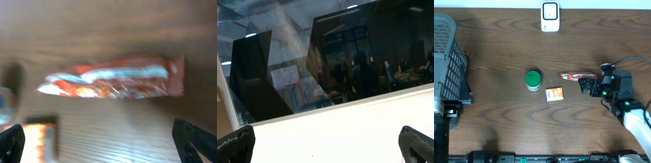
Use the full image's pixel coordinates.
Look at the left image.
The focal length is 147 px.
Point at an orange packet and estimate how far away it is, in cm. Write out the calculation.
Pixel: (114, 84)
Opposite edges: (110, 61), (110, 97)
Span in pixels = 97 - 61 = 36 px
Actual span ≈ 4.8 cm
Distance = focal length × actual span / span in pixels = 147 × 4.8 / 36 = 19.6 cm
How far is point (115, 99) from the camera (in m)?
0.182
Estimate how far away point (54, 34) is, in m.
0.259
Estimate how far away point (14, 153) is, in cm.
8.8
